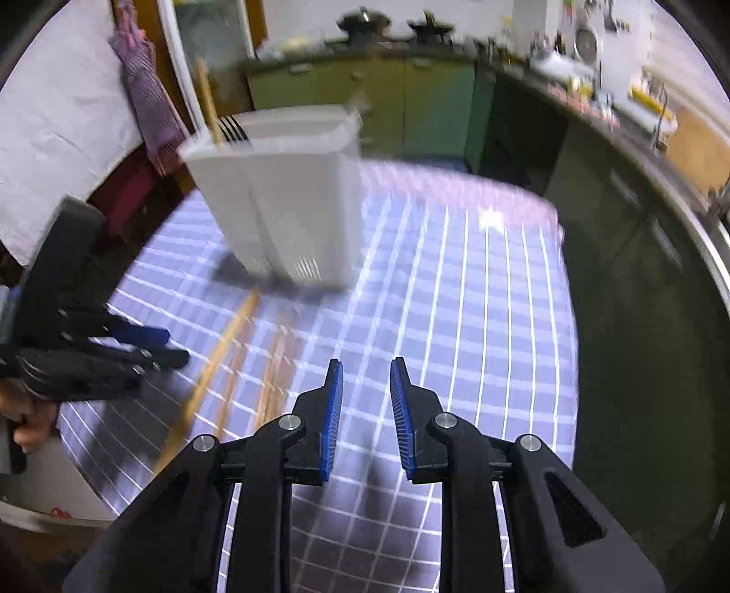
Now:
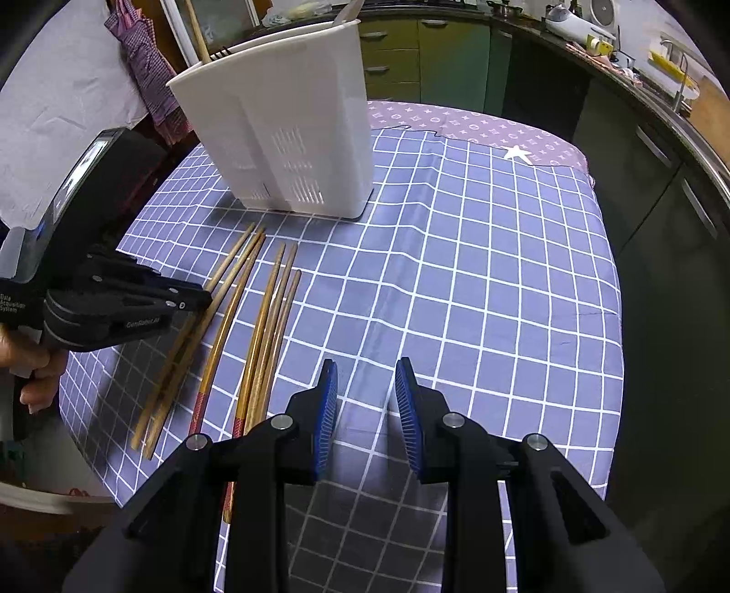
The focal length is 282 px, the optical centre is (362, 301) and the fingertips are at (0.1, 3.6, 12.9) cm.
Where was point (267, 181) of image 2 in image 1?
[271, 256]
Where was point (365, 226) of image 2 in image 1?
[355, 293]
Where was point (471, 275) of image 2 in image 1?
[444, 337]
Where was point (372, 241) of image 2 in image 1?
[361, 307]
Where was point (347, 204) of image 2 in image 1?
[341, 277]
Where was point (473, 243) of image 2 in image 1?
[447, 307]
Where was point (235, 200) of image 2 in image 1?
[235, 259]
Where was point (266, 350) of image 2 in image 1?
[274, 403]
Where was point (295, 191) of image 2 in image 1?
[297, 268]
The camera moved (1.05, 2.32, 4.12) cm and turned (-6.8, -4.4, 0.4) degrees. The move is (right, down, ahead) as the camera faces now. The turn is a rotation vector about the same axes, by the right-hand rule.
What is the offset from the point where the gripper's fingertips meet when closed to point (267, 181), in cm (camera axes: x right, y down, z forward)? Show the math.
Match in image 1: (271, 256)
Lens distortion: too large to triangulate
Depth ~ 21.7 cm
Right of the camera ~ -8.2 cm
Down from the camera ~ -10.3 cm
From the fingertips = (right, down, depth) - fingertips = (-8.2, -10.3, 21.7) - (0.1, 3.6, 12.9) = (-8.3, -13.9, 8.8) cm
If I closed now, would that point be between the fingertips? no
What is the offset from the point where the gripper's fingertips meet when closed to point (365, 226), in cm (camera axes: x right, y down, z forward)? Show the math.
Match in image 1: (355, 293)
Lens distortion: too large to triangulate
Depth ~ 23.2 cm
Right of the camera = (x - centre x) * depth / focal length = (365 - 362) * 23.2 / 282 = 0.2 cm
Down from the camera = (y - centre y) * depth / focal length = (226 - 301) * 23.2 / 282 = -6.2 cm
From the fingertips = (right, down, depth) - fingertips = (0.2, -6.2, 23.2) - (0.1, 3.6, 12.9) = (0.1, -9.8, 10.3) cm
If I closed now, would that point be between the fingertips? no
